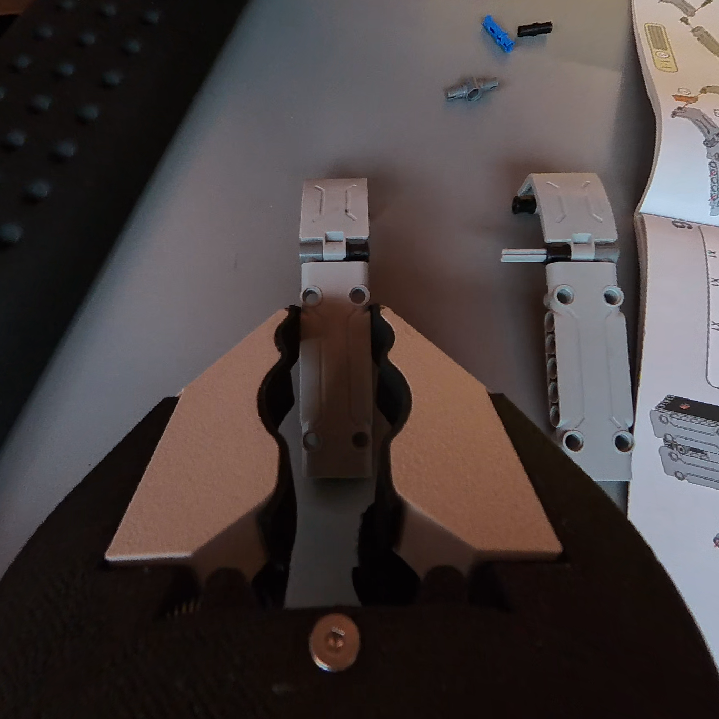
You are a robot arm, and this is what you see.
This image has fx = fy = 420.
am i right that the black studded mat at (1, 169) is further from camera than the black pin at (533, 29)
Return a boolean.
false
What distance separates the black studded mat at (1, 169) from the blue pin at (497, 33) (centimeters)? Answer in a sentence.
I'd say 23.9 cm.
Estimate the distance from the camera to the grey connector at (471, 89). Use centimeters. Answer in a sentence.
It's 19.8 cm away.
How far does point (362, 533) lie from the point of view of this shot (centimeters)? Tell me briefly.
Roughly 14.1 cm.
Who's farther from the camera here, the blue pin at (497, 33) or point (527, 376)? Answer in a sentence.
It would be the blue pin at (497, 33).
How far into the scene is point (37, 672), counting from the camera (centimeters)? Tell me briefly.
5.1 cm from the camera.
